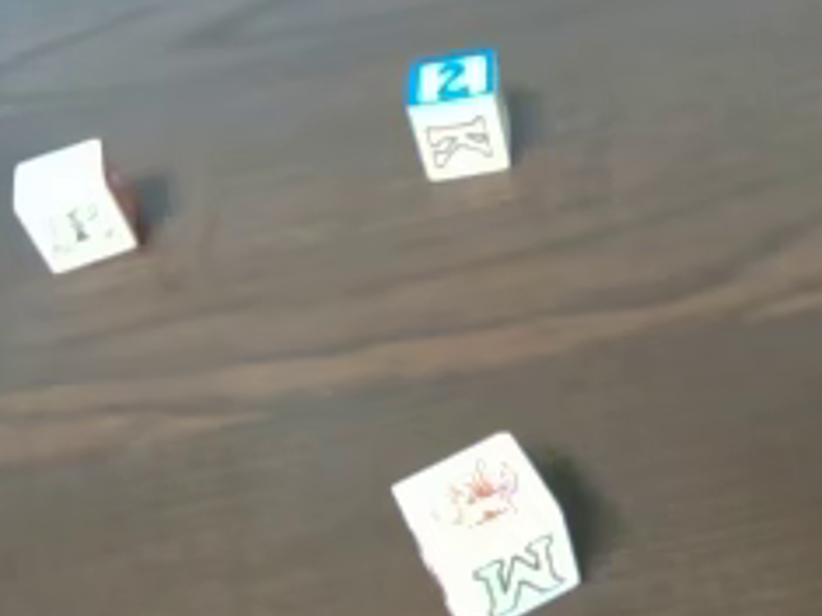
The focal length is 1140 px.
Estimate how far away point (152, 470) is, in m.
0.318
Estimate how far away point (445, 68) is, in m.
0.378
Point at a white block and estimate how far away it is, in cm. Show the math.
Position in the image: (71, 208)
Edges: (53, 156), (87, 259)
Size in pixels = √((87 - 53)² + (259 - 156)²) = 108 px
True size ≈ 3.5 cm
Distance from the camera = focal length · true size / size in pixels = 1140 · 3.5 / 108 = 36.9 cm
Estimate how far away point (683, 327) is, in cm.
32.2
